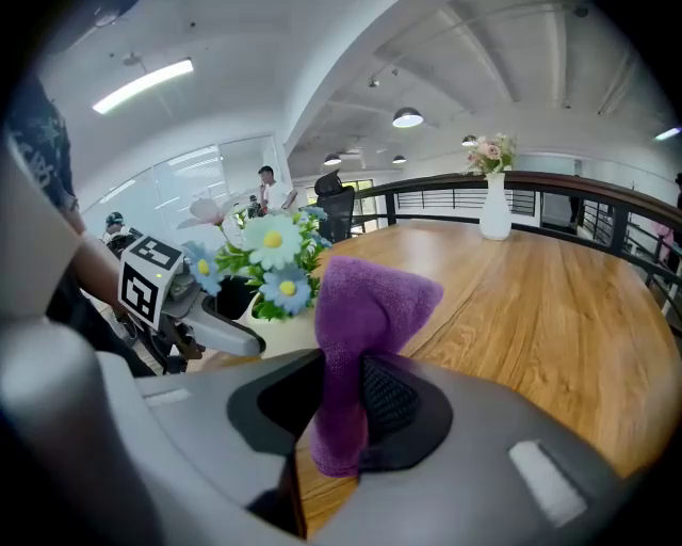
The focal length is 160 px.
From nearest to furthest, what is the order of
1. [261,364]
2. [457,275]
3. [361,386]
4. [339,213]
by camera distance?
[261,364]
[361,386]
[457,275]
[339,213]

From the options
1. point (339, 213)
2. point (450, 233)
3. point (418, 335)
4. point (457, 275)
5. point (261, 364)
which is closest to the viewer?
point (261, 364)

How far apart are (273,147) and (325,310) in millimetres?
3183

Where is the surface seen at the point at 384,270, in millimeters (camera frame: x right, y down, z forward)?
(27, 1, 105)

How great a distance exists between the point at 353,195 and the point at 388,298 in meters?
1.061

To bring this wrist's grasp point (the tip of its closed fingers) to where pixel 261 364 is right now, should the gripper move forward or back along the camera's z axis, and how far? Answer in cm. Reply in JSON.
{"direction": "back", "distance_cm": 3.8}

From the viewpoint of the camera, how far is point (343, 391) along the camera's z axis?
9.6cm

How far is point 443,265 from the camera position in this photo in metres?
0.321

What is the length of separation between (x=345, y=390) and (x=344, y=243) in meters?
0.563

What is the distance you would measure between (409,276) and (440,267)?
270 mm

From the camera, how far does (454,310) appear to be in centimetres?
20.2

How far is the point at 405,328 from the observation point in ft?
0.330

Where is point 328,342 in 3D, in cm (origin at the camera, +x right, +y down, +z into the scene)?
(-1.0, 4.8, 9.9)

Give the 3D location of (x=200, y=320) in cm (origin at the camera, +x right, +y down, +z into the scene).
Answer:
(-14.5, 5.2, 12.7)

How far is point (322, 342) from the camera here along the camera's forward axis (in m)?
0.100

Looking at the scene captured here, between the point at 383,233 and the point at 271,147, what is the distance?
287.0 centimetres

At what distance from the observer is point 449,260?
332mm

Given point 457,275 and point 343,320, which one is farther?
point 457,275

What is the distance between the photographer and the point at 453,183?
2.171 ft

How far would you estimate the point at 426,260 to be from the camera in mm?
357

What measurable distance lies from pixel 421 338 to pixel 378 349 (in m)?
0.110

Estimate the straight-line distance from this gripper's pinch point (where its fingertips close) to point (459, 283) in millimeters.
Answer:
262

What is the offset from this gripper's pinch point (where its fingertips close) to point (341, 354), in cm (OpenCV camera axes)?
(0.5, 0.2, -0.9)

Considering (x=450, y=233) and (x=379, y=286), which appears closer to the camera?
(x=379, y=286)

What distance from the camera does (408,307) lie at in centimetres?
10.0

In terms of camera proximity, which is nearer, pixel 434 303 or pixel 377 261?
pixel 434 303

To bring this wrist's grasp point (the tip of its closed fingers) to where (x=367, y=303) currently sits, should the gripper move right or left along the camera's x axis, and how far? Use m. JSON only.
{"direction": "right", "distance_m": 0.022}
